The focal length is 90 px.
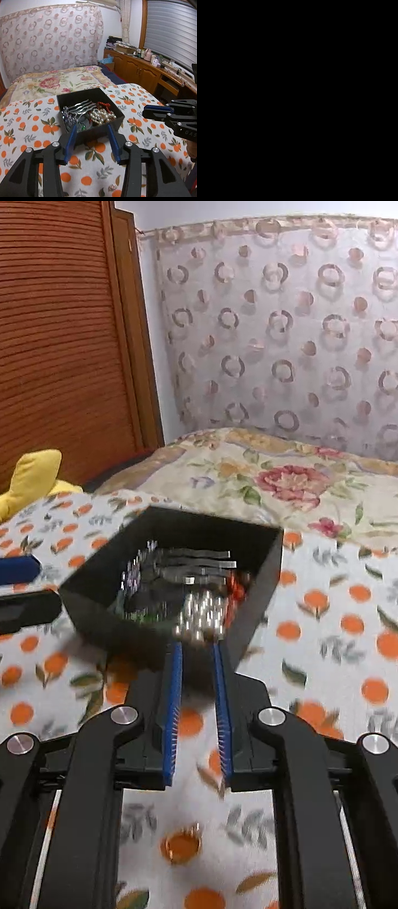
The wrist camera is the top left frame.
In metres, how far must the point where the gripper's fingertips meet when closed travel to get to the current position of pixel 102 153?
0.09

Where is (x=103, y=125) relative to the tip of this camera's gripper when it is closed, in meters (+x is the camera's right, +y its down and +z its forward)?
(0.019, 0.012, 0.048)

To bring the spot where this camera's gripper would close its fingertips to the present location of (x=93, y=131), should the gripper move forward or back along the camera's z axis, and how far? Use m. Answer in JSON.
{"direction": "forward", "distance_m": 0.043}

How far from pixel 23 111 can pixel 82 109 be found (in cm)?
20.9

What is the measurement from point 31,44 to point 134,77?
6.891 feet

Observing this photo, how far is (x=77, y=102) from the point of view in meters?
0.27

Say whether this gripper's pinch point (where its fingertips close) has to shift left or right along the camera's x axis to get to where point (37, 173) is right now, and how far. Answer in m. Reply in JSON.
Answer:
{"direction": "left", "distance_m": 0.041}

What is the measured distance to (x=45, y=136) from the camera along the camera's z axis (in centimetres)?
18.6

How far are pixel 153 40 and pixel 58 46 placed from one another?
6.406ft

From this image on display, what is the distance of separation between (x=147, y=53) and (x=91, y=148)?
5.915ft

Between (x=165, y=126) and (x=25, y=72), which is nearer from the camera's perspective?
(x=165, y=126)

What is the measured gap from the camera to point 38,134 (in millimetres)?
187

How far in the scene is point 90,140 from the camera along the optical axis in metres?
0.19

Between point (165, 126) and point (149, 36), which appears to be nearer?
point (165, 126)

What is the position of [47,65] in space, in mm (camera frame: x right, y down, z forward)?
(-1078, -724, 1717)

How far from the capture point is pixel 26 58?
1.36m

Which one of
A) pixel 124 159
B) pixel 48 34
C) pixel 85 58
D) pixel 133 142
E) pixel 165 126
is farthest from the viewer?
pixel 85 58

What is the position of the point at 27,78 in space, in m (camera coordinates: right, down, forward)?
(-0.925, -0.280, 0.945)

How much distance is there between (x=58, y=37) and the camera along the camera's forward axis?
1.49 m

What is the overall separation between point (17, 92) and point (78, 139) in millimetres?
955

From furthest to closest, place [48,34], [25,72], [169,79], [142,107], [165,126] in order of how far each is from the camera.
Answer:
[25,72], [48,34], [169,79], [142,107], [165,126]

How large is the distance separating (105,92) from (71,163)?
0.926ft

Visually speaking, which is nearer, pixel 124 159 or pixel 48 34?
pixel 124 159

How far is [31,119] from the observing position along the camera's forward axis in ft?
0.71

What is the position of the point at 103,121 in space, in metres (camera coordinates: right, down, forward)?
(0.013, 0.054, 0.218)

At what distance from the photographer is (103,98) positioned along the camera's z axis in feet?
0.87

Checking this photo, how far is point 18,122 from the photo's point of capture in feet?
0.65
